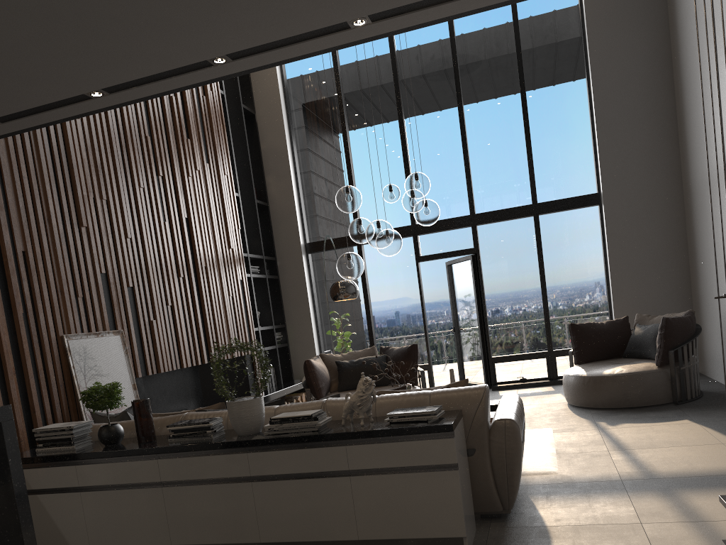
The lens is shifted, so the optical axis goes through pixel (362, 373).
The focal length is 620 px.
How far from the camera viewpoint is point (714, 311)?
709cm

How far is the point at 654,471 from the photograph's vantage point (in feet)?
13.7

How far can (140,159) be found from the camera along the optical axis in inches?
240

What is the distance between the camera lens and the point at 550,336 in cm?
871

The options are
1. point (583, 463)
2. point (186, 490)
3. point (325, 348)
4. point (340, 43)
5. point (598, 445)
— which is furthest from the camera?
point (325, 348)

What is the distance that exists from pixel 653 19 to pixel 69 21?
770cm

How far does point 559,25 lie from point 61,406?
25.6 feet

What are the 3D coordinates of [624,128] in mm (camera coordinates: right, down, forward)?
(3371, -3156, 8006)

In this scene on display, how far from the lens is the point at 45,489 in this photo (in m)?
3.83

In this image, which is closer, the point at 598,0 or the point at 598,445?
the point at 598,445

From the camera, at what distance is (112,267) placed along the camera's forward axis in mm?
5542

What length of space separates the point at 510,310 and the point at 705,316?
8.11 ft

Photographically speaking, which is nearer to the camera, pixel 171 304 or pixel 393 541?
pixel 393 541

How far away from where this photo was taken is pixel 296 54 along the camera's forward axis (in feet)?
10.4

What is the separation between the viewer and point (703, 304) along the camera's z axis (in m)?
7.51

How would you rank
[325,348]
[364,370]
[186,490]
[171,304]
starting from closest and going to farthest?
[186,490]
[171,304]
[364,370]
[325,348]

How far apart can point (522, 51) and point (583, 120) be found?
1.27 meters

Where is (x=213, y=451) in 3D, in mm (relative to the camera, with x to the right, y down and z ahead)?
(-841, 438, 3482)

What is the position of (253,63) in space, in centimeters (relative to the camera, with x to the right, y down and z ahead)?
(-56, -160, 320)

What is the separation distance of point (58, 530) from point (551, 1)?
28.3 feet

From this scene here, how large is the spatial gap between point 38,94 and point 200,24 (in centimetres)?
109

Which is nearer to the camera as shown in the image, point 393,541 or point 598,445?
point 393,541

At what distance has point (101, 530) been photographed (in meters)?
3.76
